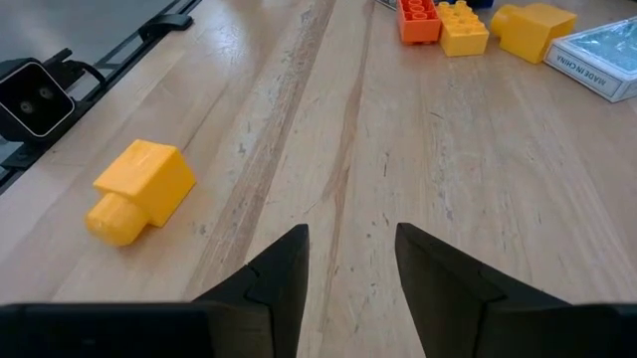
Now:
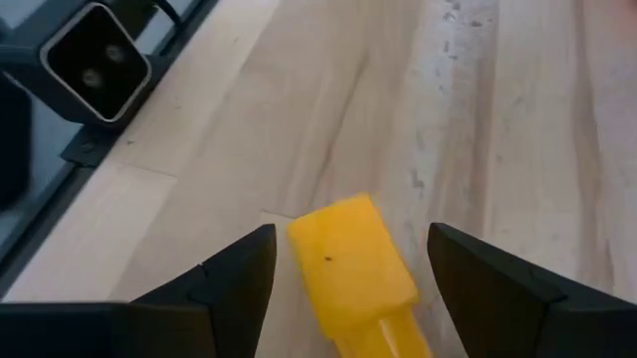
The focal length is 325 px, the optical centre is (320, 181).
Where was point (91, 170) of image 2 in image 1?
[23, 171]
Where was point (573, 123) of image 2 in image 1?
[346, 108]
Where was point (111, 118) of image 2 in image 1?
[41, 134]
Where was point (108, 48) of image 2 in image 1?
[41, 89]
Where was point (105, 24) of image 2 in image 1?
[38, 74]
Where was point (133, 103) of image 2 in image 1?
[60, 127]
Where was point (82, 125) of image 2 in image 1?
[21, 143]
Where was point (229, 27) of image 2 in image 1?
[138, 80]
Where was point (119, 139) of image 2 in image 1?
[47, 151]
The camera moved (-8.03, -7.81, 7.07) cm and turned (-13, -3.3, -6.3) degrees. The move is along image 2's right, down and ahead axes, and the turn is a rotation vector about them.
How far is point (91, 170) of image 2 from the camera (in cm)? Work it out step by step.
Same point in image 1: (23, 171)
Lens distortion: small
Corrected for the turn = (23, 171) rotated by (13, 3.3, 6.3) degrees = (51, 66)
Disparity in y = 66 - 170 = -104 px
Pixels from centre = 66 - 181 = -115 px
Depth = (focal length * move down - pixels from centre * move ahead) / disparity = (325 * (-7.81) - (-115) * 7.07) / (-104) = (-2538.25 - (-813.05)) / (-104) = -1725.2 / (-104) = 16.6 cm
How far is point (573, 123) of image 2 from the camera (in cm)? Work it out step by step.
Same point in image 1: (346, 108)
Lens distortion: small
Corrected for the turn = (346, 108) rotated by (13, 3.3, 6.3) degrees = (381, 29)
Disparity in x = 381 - 573 = -192 px
Pixels from centre = 381 - 320 = 61 px
Depth = (focal length * move right - pixels from centre * move ahead) / disparity = (325 * (-8.03) - 61 * 7.07) / (-192) = (-2609.75 - 431.27) / (-192) = -3041.02 / (-192) = 15.8 cm
